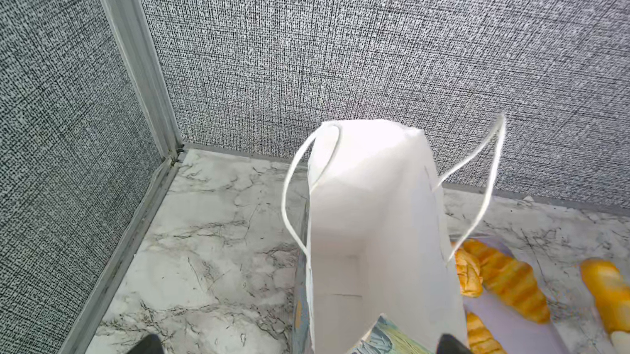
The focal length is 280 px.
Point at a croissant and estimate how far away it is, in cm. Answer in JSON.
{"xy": [509, 279], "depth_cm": 44.5}
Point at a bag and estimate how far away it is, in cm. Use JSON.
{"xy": [377, 281], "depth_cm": 38.6}
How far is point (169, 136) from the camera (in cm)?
61.6
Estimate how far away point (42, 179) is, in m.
0.36
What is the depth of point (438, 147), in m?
0.59
